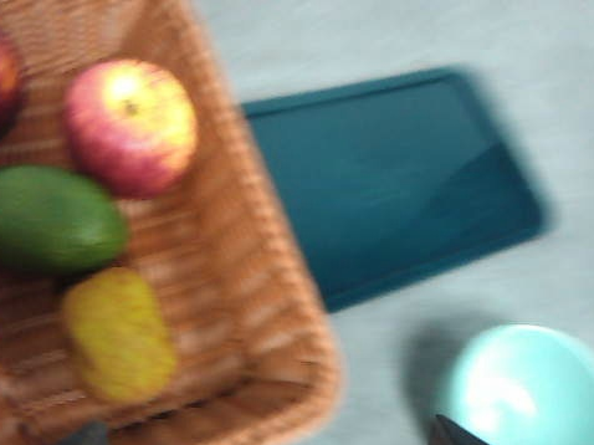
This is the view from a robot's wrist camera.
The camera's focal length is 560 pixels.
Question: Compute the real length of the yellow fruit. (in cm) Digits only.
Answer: 7.0

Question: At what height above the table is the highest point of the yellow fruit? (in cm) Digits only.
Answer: 5.9

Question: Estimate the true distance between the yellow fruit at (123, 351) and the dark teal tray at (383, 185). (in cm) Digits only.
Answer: 24.8

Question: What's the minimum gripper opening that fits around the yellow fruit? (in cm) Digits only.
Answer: 4.7

